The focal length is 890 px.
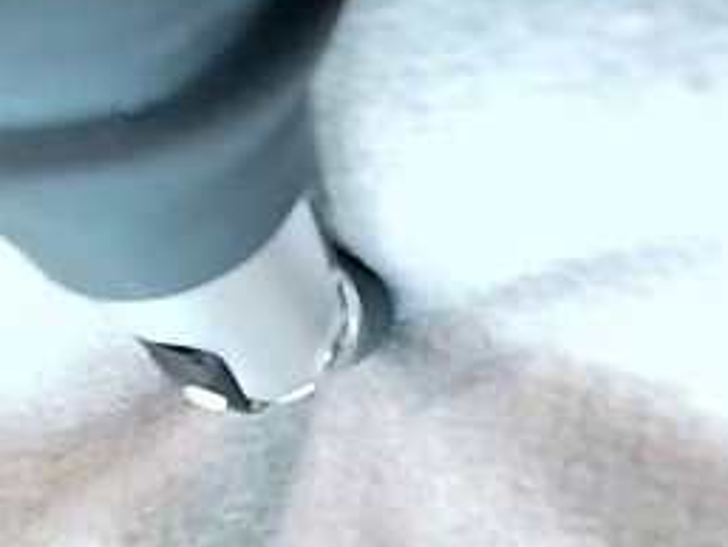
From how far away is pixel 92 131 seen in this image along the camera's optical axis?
0.065 meters

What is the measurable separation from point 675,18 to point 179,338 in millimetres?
56

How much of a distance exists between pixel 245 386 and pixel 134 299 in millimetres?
16

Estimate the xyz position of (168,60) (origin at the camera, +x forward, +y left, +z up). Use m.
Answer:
(0.062, 0.014, 0.015)

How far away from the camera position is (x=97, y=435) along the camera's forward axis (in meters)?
0.121

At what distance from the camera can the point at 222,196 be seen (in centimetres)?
7.7

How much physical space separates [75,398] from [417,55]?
2.73 inches

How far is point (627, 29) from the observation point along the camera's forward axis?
0.083 metres

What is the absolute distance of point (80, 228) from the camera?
74 mm

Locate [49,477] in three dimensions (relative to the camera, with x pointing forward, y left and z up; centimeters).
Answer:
(12.3, 4.2, -2.8)

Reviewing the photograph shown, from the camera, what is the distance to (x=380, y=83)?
0.293ft

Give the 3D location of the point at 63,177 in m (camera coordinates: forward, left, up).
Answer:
(0.067, 0.023, 0.007)

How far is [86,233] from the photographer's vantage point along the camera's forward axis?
0.245 feet

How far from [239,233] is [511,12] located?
3.3cm

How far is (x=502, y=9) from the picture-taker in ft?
0.278

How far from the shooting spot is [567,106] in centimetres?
8.6
